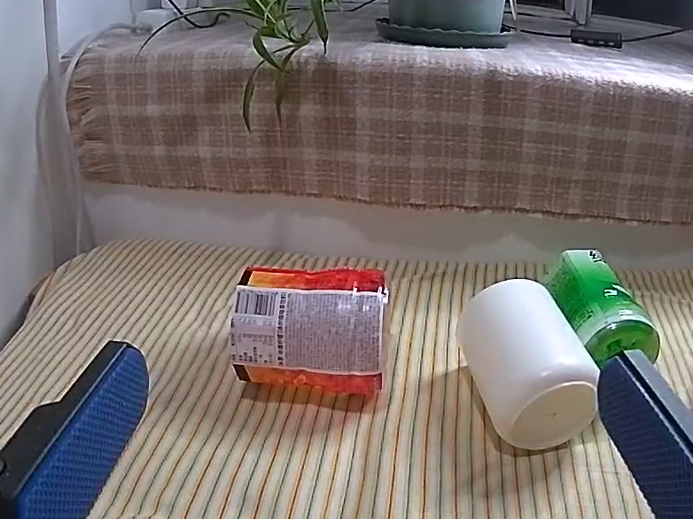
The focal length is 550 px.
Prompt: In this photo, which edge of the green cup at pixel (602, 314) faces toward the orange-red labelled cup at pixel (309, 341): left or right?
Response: Left.

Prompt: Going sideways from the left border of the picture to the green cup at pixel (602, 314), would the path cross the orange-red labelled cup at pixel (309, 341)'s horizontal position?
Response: Yes.

